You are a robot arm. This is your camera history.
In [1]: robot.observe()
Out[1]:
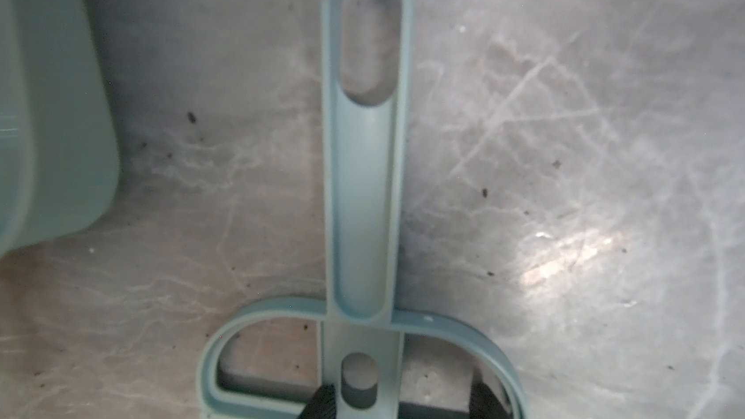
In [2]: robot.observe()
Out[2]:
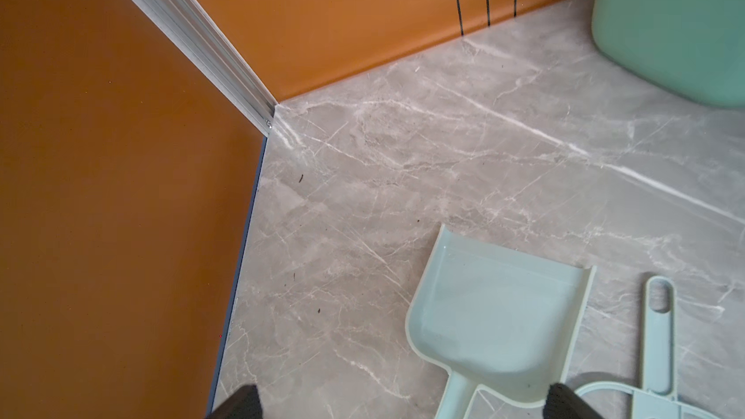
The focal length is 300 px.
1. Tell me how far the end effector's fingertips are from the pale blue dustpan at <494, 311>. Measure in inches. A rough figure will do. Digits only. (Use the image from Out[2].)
7
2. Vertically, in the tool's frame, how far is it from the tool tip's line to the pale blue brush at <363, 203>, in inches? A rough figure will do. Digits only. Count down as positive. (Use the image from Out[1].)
-2
